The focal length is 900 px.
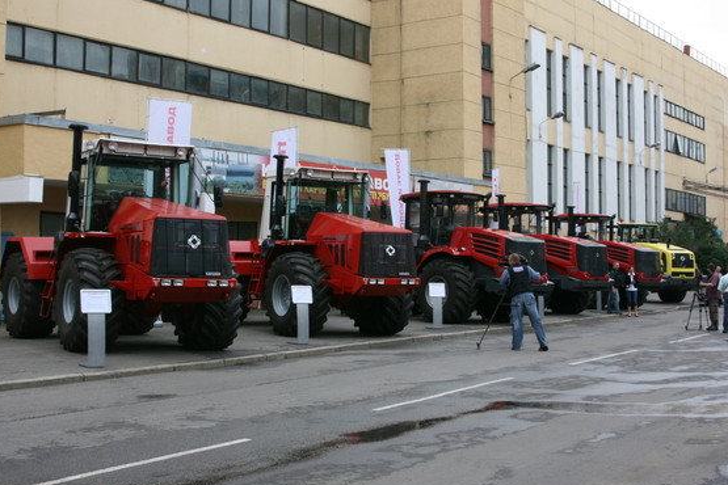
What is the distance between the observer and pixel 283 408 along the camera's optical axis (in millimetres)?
10406

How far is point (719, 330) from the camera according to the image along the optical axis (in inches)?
899

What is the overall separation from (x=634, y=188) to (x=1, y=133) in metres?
46.2

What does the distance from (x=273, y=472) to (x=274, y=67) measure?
27.6m

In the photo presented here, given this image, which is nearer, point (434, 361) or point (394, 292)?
point (434, 361)

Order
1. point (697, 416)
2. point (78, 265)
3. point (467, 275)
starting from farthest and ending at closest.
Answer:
point (467, 275) → point (78, 265) → point (697, 416)

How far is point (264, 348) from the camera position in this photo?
16.7 meters

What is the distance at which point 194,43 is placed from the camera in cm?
3020

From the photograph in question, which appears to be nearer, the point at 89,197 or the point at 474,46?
the point at 89,197

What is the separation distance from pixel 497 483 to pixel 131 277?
9.22m

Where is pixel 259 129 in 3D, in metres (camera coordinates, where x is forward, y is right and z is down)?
(32.43, -3.79, -4.10)

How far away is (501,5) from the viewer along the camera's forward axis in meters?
41.0

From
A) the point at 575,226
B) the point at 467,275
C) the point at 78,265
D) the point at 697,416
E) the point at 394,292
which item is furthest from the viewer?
the point at 575,226

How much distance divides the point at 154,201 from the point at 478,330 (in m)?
8.67

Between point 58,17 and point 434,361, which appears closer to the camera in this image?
point 434,361

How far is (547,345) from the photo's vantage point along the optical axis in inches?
702

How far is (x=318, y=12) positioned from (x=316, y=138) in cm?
506

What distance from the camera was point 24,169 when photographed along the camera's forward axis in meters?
20.3

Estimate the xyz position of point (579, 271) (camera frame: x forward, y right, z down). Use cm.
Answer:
(2688, 645, 88)

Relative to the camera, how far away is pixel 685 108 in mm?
67855

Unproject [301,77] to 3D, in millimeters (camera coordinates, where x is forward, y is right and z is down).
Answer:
(34612, -2430, -6354)

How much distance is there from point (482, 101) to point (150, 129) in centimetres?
2126

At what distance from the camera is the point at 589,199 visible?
52.7m
